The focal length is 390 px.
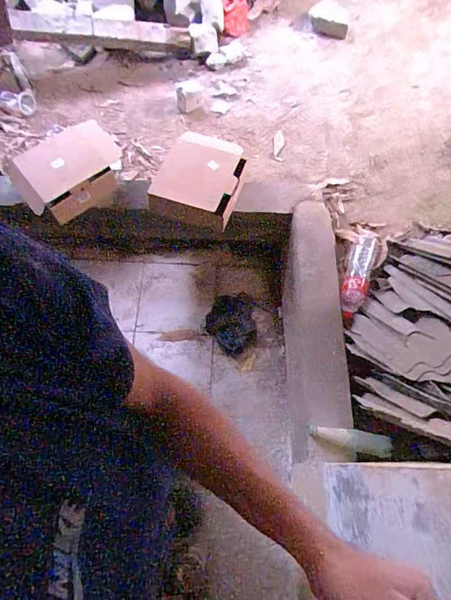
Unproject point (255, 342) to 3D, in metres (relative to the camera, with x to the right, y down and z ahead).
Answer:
(0.115, 0.162, 1.465)

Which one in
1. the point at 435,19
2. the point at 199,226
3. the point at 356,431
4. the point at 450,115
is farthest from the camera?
the point at 435,19

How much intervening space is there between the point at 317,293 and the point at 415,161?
0.675 metres

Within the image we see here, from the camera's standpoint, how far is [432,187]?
1.492m

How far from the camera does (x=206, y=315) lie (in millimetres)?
1505

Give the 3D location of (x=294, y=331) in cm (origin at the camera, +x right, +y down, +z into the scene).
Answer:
(25.6, 11.6, 142.9)

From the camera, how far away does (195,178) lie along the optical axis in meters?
1.348

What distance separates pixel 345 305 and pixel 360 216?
397 millimetres

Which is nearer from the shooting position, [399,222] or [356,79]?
[399,222]

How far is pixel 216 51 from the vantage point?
173.5cm

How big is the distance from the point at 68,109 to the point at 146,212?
2.925 ft

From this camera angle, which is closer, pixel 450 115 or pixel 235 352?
pixel 235 352

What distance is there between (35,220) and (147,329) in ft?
1.869

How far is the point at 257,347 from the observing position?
4.786 feet

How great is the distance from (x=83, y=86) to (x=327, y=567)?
2.265m

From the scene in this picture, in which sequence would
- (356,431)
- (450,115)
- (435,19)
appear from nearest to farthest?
(356,431)
(450,115)
(435,19)

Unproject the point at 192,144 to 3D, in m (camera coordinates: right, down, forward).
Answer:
(-0.115, -0.547, 1.359)

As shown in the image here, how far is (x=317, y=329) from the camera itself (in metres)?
1.394

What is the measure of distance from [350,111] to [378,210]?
505mm

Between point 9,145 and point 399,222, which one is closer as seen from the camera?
point 399,222

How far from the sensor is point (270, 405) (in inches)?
54.44

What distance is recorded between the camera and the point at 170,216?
138.7 cm

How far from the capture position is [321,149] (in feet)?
5.215
